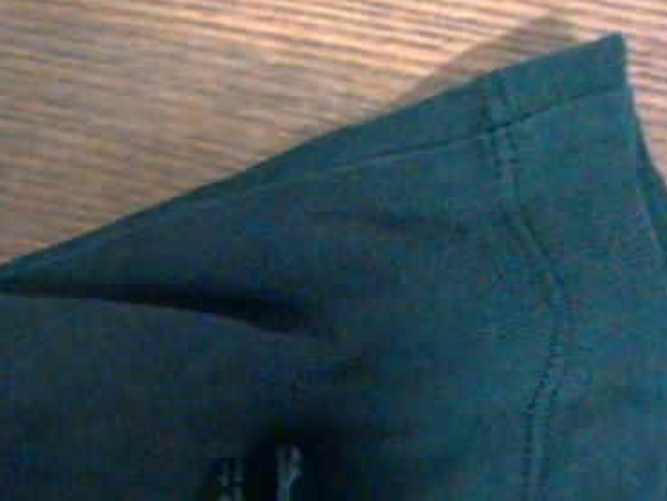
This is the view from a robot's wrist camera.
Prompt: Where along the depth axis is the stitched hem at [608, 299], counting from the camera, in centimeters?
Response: Around 11.0 centimeters.

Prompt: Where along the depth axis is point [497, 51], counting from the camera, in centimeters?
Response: Around 11.8 centimeters.

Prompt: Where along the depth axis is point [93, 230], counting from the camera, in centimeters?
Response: Around 10.2 centimeters.

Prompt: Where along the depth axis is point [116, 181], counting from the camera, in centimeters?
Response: Around 10.5 centimeters.

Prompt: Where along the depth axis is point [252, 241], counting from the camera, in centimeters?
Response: Around 10.4 centimeters.

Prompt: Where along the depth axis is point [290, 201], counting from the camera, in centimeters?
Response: Around 10.6 centimeters.

